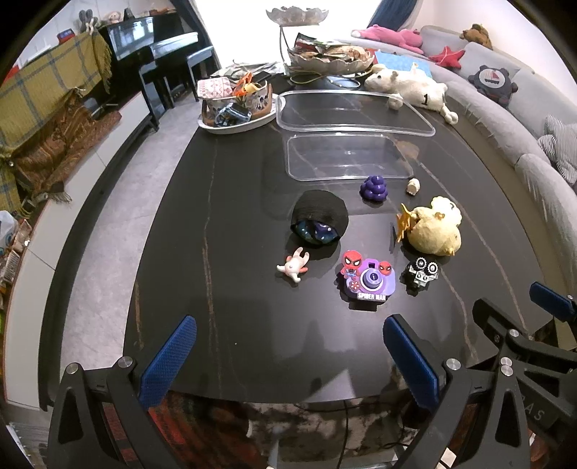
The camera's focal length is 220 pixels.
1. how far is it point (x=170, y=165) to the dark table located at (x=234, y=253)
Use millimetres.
1168
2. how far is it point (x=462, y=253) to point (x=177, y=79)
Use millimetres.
2830
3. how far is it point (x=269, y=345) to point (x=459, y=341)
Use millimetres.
249
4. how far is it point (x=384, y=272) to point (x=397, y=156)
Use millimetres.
191
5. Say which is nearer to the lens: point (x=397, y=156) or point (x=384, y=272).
point (x=384, y=272)
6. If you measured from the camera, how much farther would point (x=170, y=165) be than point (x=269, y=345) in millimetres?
895
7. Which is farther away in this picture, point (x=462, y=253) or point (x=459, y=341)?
point (x=462, y=253)
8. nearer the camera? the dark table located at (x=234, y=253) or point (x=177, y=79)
dark table located at (x=234, y=253)
